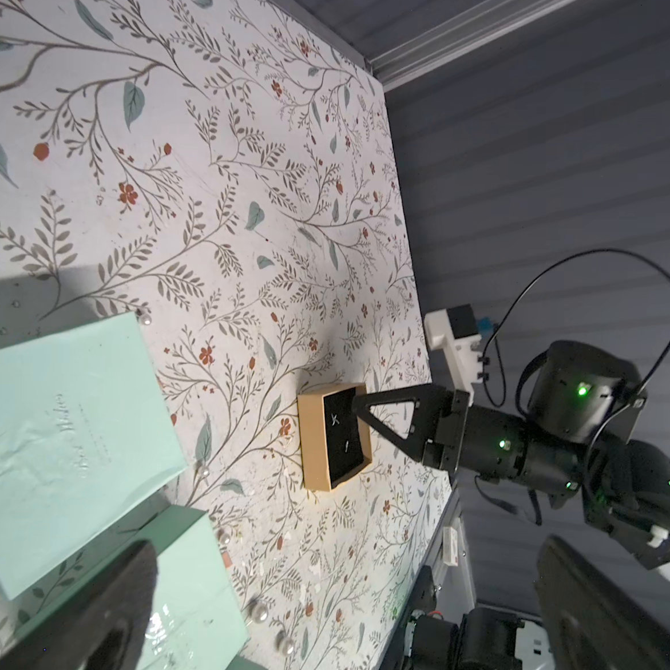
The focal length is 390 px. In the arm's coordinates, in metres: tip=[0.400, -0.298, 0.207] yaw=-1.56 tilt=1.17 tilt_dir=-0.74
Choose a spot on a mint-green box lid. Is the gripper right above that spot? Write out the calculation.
Mint-green box lid: at (37, 427)
Spot straight below the gripper: (55, 512)
Error right in the picture: about -0.014 m
Error up in the picture: about 0.034 m
Picture right, in the arm's axes = (cos(yaw), sin(yaw)) = (cos(-1.56), sin(-1.56)) = (0.011, -1.000)
Picture up, in the arm's axes = (-sin(yaw), cos(yaw)) = (1.000, 0.011)
Move = error right * picture right + error up * picture up = -0.014 * (0.011, -1.000) + 0.034 * (1.000, 0.011) = (0.034, 0.014) m
Target = tip + move = (0.400, -0.298) + (0.034, 0.014) = (0.434, -0.284) m
Distance to move = sqrt(0.034^2 + 0.014^2) = 0.037 m
Lined up (within 0.02 m)? 0.037 >= 0.02, so no
